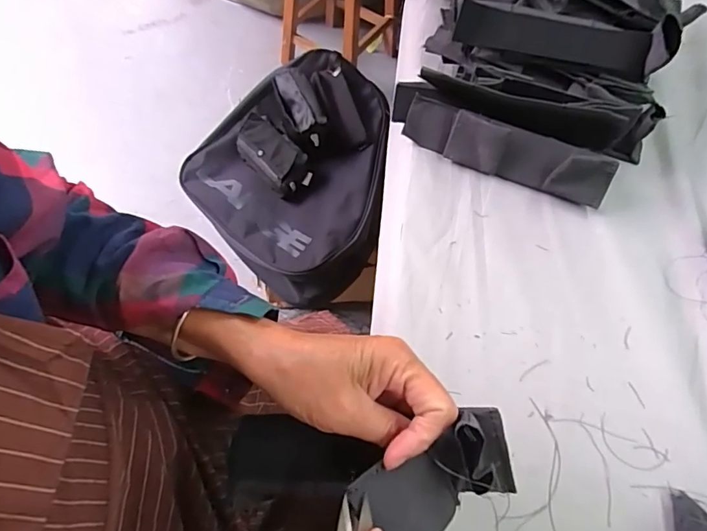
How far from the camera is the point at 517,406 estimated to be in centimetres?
36.6

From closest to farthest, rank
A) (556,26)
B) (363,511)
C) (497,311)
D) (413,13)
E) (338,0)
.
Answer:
(363,511) < (497,311) < (556,26) < (413,13) < (338,0)

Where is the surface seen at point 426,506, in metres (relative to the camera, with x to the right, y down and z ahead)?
(0.037, 0.124, 0.247)

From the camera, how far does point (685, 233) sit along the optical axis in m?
0.43

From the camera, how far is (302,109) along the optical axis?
2.921 feet

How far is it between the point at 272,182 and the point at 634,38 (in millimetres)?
593

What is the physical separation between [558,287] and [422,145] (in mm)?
184

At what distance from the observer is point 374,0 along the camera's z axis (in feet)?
4.75

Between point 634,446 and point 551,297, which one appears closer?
point 634,446

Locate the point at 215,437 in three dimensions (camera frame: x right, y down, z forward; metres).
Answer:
(-0.116, 0.145, 0.406)

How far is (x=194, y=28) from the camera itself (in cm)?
176.6

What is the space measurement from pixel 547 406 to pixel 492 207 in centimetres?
18.1

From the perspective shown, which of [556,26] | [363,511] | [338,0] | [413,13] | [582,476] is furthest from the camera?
[338,0]

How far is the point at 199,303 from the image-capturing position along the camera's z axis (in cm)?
28.0

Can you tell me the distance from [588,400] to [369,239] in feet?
1.83

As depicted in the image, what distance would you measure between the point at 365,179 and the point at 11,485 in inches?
29.44

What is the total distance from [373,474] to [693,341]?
0.31 m

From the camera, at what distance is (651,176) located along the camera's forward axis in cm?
47.3

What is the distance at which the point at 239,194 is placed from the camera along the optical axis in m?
0.90

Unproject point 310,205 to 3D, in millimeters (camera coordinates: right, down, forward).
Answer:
(-77, -108, 869)

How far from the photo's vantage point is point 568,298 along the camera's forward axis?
1.336ft

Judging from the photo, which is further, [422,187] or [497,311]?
[422,187]

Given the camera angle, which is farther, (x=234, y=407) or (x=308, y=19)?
(x=308, y=19)
